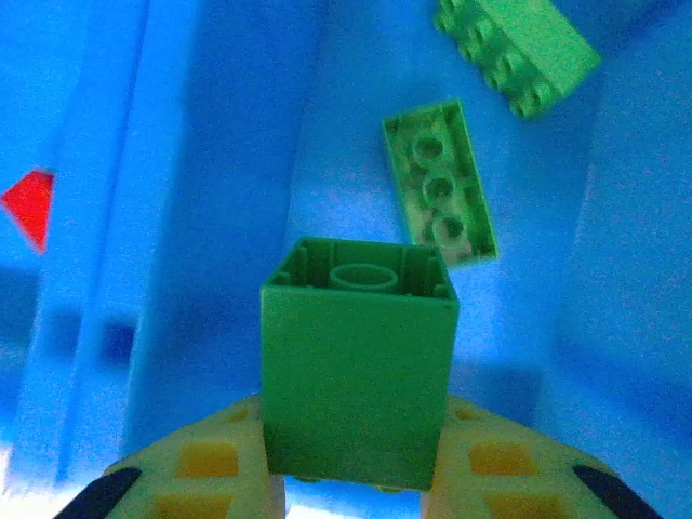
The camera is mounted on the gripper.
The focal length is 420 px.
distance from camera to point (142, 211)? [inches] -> 3
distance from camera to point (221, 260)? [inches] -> 5
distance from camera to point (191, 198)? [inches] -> 4
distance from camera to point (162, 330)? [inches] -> 3
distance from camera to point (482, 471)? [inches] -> 3
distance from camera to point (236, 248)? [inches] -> 5
